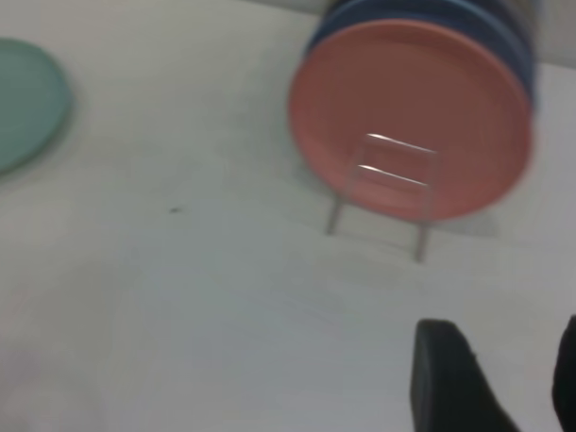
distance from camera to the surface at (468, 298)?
50.7 cm
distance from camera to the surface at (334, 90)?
49.0 cm
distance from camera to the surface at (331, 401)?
45.2 cm
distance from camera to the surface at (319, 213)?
55.6 cm
